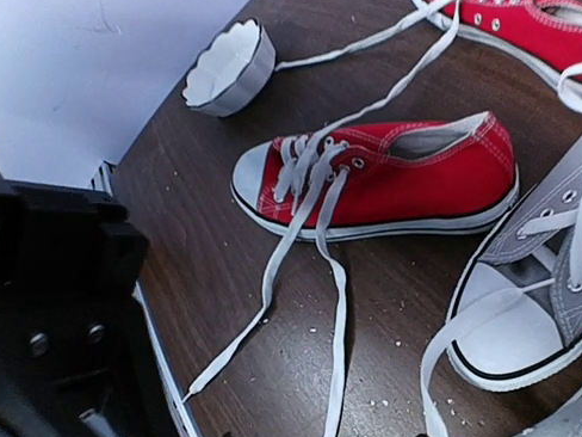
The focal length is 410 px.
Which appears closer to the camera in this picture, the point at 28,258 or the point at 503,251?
the point at 28,258

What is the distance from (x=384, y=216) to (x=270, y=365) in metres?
0.154

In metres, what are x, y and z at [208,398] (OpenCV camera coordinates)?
(-0.079, 0.165, 0.345)

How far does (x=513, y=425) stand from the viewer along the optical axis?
0.631 feet

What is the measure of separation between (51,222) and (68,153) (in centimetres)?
68.3

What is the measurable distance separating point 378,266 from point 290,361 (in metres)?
0.102

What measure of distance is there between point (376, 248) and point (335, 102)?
16.6 centimetres

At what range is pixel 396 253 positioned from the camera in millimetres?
288

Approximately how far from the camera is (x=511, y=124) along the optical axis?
0.876ft

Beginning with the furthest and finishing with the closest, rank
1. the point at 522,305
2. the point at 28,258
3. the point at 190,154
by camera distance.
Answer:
the point at 190,154, the point at 522,305, the point at 28,258

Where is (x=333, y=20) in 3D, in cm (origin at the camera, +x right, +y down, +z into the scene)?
(4.8, -24.0, 45.1)

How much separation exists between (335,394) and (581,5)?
0.332m

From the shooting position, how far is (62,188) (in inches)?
4.76

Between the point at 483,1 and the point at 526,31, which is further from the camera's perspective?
the point at 483,1

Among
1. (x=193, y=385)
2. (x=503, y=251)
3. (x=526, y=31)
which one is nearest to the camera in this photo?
(x=503, y=251)

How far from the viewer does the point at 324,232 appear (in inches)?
11.79

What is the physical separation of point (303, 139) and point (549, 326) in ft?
0.730

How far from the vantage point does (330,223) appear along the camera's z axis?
0.978 ft

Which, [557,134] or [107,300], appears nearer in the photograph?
[107,300]

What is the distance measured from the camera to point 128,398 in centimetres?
10.7

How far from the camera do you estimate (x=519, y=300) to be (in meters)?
0.182

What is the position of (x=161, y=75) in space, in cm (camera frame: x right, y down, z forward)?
(-23.3, -25.6, 67.3)

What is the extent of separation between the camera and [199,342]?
37.9 centimetres
